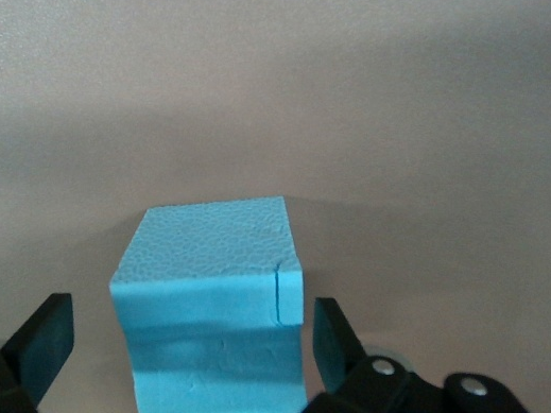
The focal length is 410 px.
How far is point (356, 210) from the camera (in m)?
0.174
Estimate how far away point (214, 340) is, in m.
0.127
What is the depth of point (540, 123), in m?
0.159
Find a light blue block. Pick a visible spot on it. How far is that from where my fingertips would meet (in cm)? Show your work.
Where the fingertips would meet: pixel (194, 318), depth ≈ 16.4 cm
Light blue block: pixel (205, 255), depth ≈ 13.6 cm
Forward = object depth - fingertip depth = 13.6 - 16.4 = -2.8 cm
Right of the fingertips ≈ 0.6 cm
Down from the fingertips ≈ -3.2 cm
Straight-line distance = √(forward² + right² + down²) = √((-2.8)² + 0.6² + (-3.2)²) = 4.3 cm
